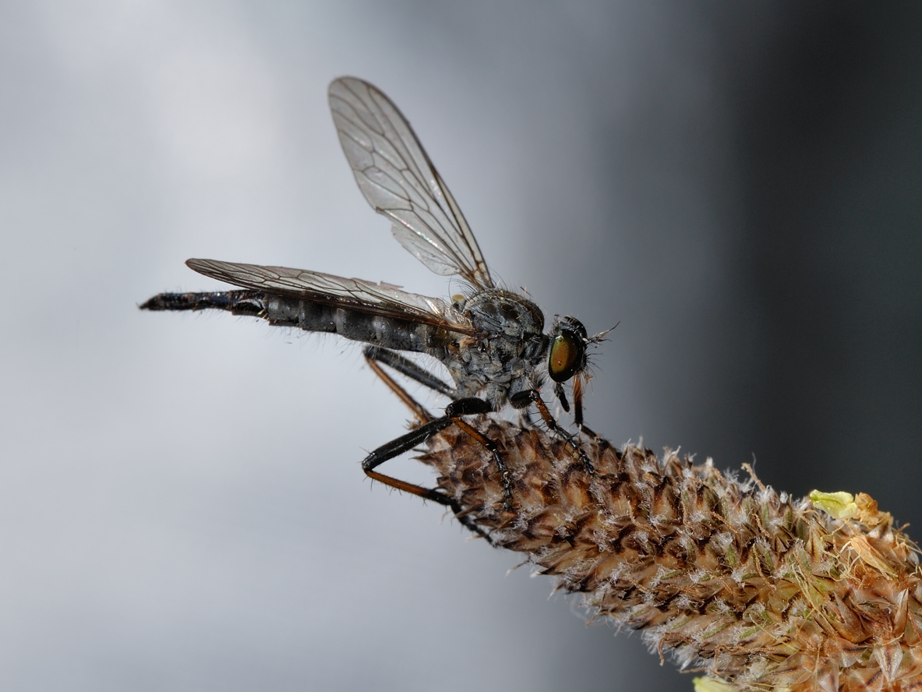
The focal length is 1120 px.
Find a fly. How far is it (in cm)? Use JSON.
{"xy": [413, 321], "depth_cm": 3.8}
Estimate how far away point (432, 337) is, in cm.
3.9
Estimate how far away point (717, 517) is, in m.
0.030
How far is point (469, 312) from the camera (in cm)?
3.8
